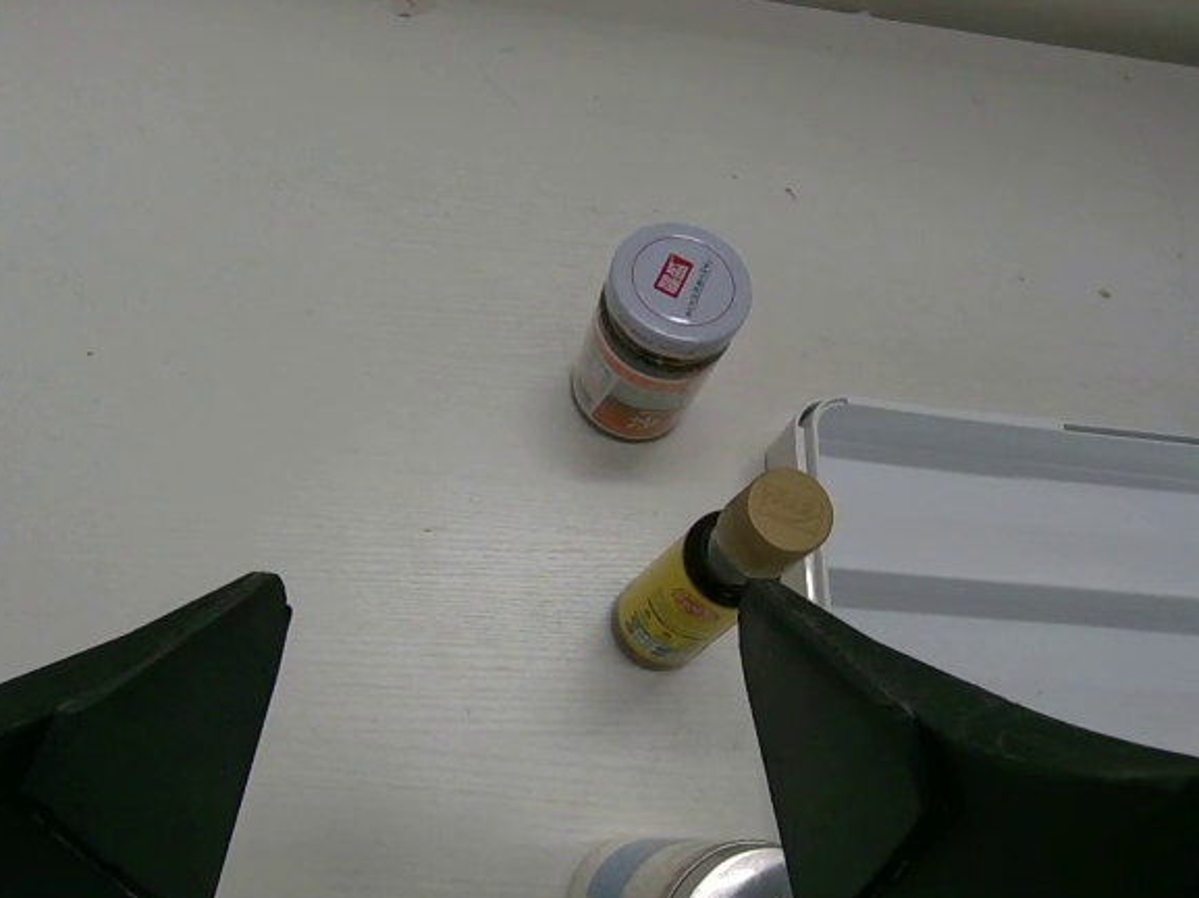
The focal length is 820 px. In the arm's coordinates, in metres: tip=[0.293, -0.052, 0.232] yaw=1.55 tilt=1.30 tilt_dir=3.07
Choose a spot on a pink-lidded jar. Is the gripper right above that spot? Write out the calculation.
Pink-lidded jar: pixel (674, 302)
Where the gripper would land: (442, 746)
Error right in the image ≈ 0.081 m
Error up in the image ≈ 0.167 m
Image right, in the arm's axes = (cos(yaw), sin(yaw)) = (cos(1.55), sin(1.55)) = (0.021, 1.000)
Image up, in the arm's axes = (-sin(yaw), cos(yaw)) = (-1.000, 0.021)
Move = error right × image right + error up × image up = 0.081 × (0.021, 1.000) + 0.167 × (-1.000, 0.021) = (-0.165, 0.085) m
Target = tip + move = (0.293, -0.052) + (-0.165, 0.085) = (0.128, 0.033) m
Distance to move = √((-0.165)² + 0.085²) = 0.186 m
Lined up (within 0.02 m)? 0.186 ≥ 0.02, so no
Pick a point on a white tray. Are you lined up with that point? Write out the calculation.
White tray: pixel (1025, 556)
Where the gripper would land: (442, 746)
Error right in the image ≈ 0.291 m
Error up in the image ≈ 0.099 m
Image right, in the arm's axes = (cos(yaw), sin(yaw)) = (cos(1.55), sin(1.55)) = (0.021, 1.000)
Image up, in the arm's axes = (-sin(yaw), cos(yaw)) = (-1.000, 0.021)
Move = error right × image right + error up × image up = 0.291 × (0.021, 1.000) + 0.099 × (-1.000, 0.021) = (-0.093, 0.293) m
Target = tip + move = (0.293, -0.052) + (-0.093, 0.293) = (0.200, 0.241) m
Distance to move = √((-0.093)² + 0.293²) = 0.307 m
Lined up (within 0.02 m)? 0.307 ≥ 0.02, so no
